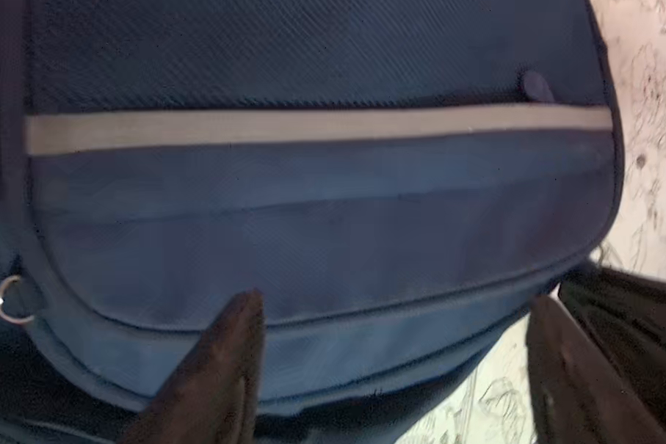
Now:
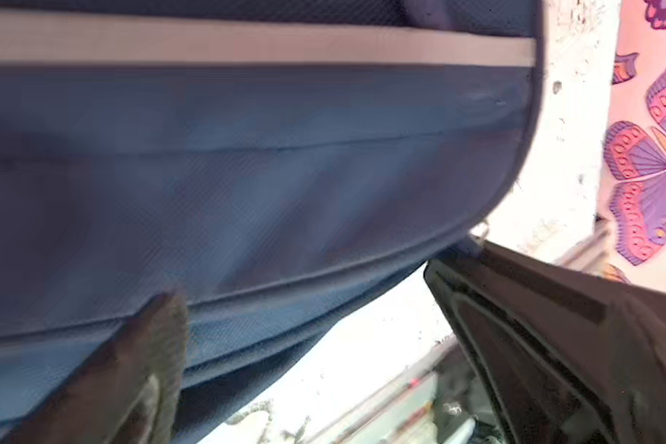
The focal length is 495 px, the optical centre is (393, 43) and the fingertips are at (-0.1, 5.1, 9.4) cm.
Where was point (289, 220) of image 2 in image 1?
[483, 238]
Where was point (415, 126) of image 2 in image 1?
[546, 172]
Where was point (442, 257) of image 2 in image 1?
[571, 277]
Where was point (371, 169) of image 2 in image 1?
[525, 203]
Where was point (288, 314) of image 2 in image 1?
[476, 317]
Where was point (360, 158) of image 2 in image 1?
[516, 196]
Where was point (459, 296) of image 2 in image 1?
[588, 307]
